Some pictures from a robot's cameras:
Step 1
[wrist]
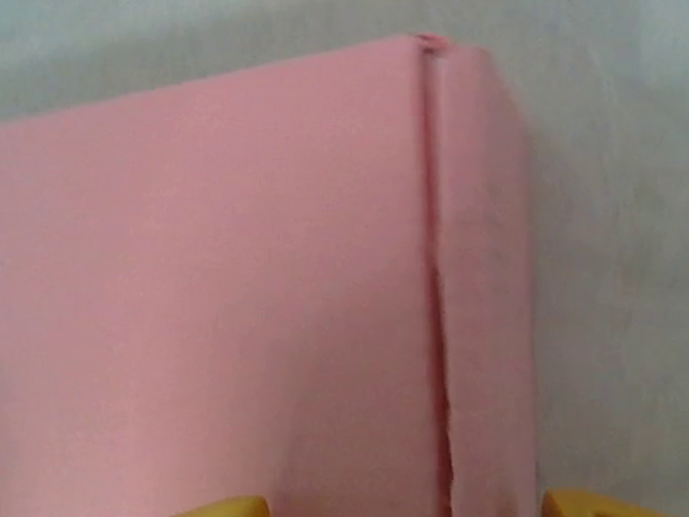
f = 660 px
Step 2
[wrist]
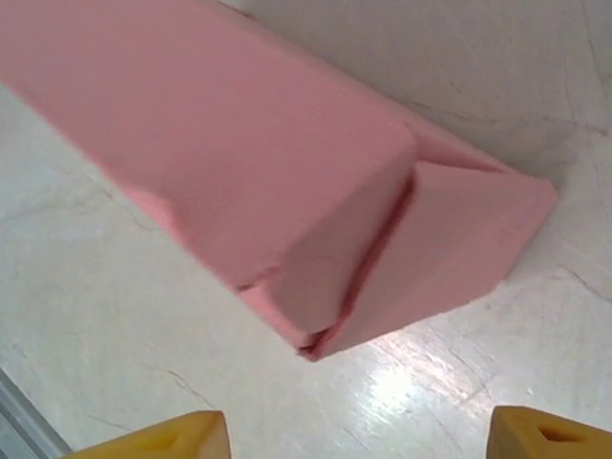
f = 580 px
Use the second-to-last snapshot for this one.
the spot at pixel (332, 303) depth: 9.2 centimeters
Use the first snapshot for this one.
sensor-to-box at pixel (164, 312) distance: 10.5 centimeters
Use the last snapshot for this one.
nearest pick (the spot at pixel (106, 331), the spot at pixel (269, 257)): The spot at pixel (269, 257)
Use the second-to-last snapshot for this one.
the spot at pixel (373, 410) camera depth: 8.8 centimeters
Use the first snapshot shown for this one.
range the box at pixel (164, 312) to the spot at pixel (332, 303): 2.9 centimeters
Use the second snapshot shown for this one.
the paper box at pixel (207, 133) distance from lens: 10.2 centimeters
